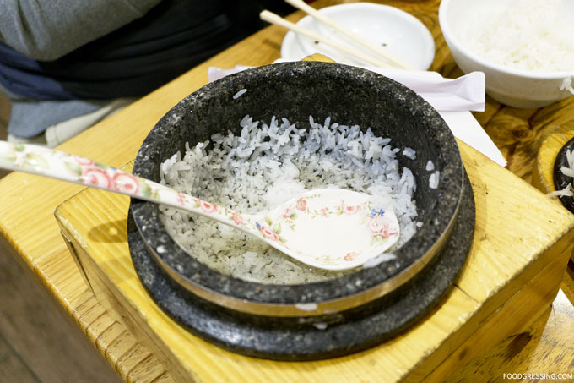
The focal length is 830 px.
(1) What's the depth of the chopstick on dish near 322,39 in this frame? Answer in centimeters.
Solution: roughly 59.5cm
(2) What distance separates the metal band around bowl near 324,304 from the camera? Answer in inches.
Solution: roughly 14.4in
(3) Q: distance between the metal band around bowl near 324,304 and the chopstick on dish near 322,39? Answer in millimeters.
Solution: roughly 279mm
